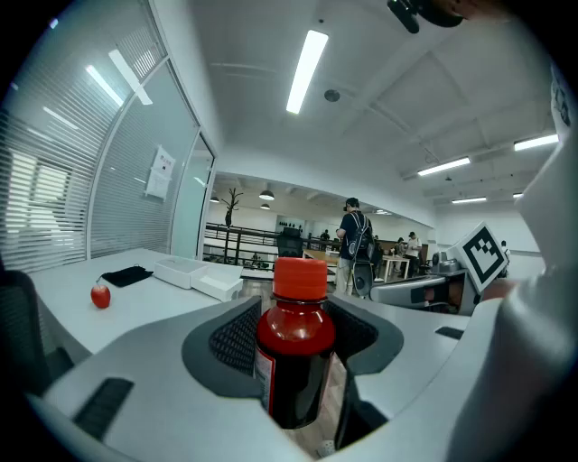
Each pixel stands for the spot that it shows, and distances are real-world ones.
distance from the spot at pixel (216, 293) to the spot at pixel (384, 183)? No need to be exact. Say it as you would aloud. Four hundred forty-five centimetres
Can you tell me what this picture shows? A gripper holds a bottle with a red cap and dark contents in a bright office-like room, with a white table to the left and people in the background.
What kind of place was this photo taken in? It looks like a bright, modern indoor office or workspace with white tables.
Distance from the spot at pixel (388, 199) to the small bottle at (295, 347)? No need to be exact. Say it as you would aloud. Four hundred forty-eight centimetres
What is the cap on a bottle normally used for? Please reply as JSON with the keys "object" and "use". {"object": "bottle cap", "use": "closing the bottle so its contents don't spill"}
